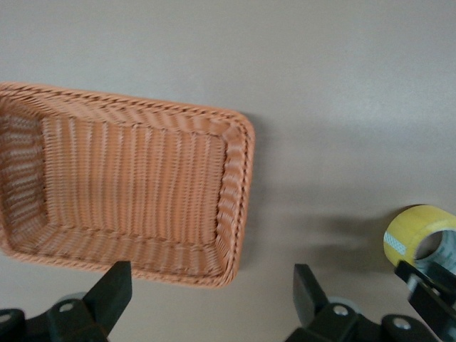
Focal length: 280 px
How should I move — left/right, up/down — so the gripper aims at the basket @ (x=111, y=177)? Report lengths in millimetres. Leave out the unit. Positive means right and down.
Answer: (-170, -34)
In 3D, how far are the fingertips from the tape @ (x=420, y=221)? Report lengths in millimetres. Leave out the unit.
Answer: 350
How far forward is the basket @ (x=111, y=177), measured from the fingertips along where the gripper points? Report lengths in millimetres. Leave out the unit.
Answer: 257
